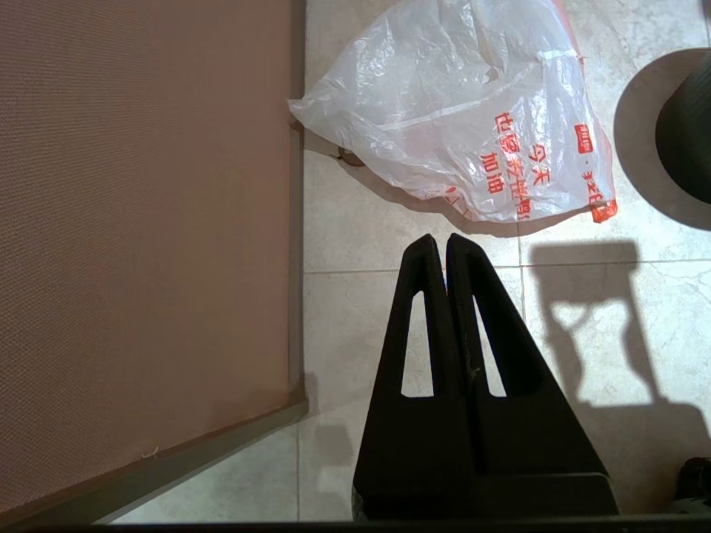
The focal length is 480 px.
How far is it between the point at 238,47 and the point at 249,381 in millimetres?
344

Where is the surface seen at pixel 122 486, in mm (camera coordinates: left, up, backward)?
(145, -137, -312)

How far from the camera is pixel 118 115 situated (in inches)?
13.03

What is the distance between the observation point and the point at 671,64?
68.7 centimetres

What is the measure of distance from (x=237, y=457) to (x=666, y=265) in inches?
25.00

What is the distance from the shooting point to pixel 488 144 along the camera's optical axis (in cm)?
56.8

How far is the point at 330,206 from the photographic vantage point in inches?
27.62

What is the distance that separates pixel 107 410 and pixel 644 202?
67.6cm

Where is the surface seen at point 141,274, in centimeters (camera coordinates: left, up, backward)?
(14.6, -0.5, -34.6)

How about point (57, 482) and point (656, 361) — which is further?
point (656, 361)

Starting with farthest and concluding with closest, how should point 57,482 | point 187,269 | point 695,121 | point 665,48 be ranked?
point 665,48, point 695,121, point 187,269, point 57,482

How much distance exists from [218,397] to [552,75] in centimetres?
51.4

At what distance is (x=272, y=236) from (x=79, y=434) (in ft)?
1.07

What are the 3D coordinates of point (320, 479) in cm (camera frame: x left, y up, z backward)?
(4.6, -27.7, -63.2)

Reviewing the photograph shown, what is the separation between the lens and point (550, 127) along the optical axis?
1.827 ft

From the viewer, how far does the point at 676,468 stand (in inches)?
22.79

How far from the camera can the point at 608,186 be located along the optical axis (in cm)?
61.3

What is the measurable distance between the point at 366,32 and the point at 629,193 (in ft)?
1.42

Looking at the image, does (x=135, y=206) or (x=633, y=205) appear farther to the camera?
(x=633, y=205)

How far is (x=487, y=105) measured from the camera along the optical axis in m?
0.58

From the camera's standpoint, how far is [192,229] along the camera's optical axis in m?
0.41

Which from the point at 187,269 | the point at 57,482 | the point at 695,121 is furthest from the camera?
the point at 695,121

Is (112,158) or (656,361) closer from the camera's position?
(112,158)
